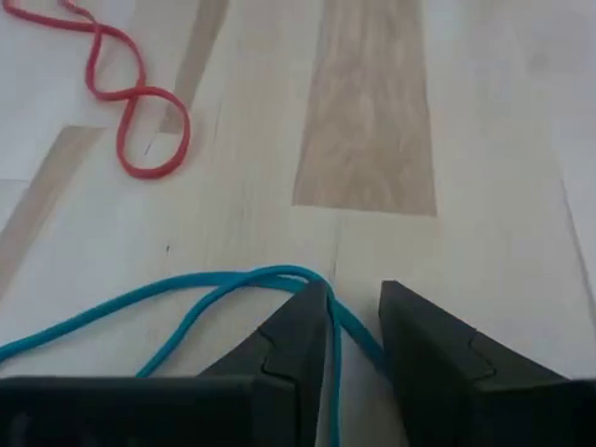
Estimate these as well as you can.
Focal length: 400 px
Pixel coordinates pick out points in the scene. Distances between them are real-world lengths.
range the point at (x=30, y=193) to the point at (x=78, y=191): 1.6 cm.
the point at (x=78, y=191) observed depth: 13.6 cm.
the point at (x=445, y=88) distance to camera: 15.8 cm.
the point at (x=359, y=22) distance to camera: 18.2 cm.
